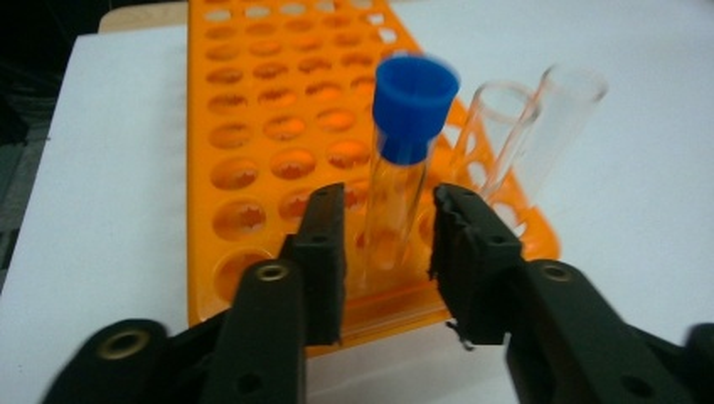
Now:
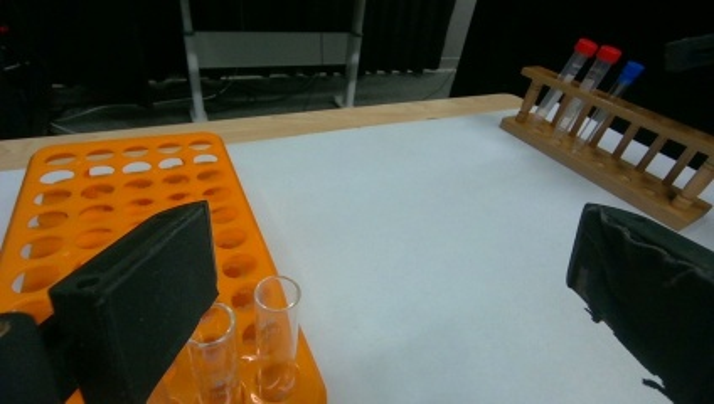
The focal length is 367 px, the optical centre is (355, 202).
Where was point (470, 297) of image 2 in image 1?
[671, 176]
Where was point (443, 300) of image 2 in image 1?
[637, 177]
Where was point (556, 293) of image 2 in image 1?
out of view
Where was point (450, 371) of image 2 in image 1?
[654, 249]
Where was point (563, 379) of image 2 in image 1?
out of view
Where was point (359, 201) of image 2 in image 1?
[519, 67]
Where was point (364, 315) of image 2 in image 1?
[543, 183]
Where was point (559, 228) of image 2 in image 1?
out of view
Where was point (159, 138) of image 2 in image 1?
out of view
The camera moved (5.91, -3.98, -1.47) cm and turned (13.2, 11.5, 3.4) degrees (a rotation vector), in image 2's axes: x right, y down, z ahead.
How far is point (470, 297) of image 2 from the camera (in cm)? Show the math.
Same point in image 1: (671, 176)
Lens distortion: small
Corrected for the turn = (671, 176) rotated by (-13.2, -11.5, -3.4) degrees = (562, 245)
Disparity in x = 562 − 470 = 92 px
Pixels from centre = 562 − 355 = 207 px
Depth = (focal length × move right − pixels from centre × move ahead) / disparity = (367 × 5.91 − 207 × (-1.47)) / 92 = (2168.97 − (-304.29)) / 92 = 2473.26 / 92 = 26.9 cm
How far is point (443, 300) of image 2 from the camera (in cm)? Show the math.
Same point in image 1: (637, 177)
Lens distortion: small
Corrected for the turn = (637, 177) rotated by (-13.2, -11.5, -3.4) degrees = (536, 247)
Disparity in x = 536 − 443 = 93 px
Pixels from centre = 536 − 355 = 181 px
Depth = (focal length × move right − pixels from centre × move ahead) / disparity = (367 × 5.91 − 181 × (-1.47)) / 93 = (2168.97 − (-266.07)) / 93 = 2435.04 / 93 = 26.2 cm
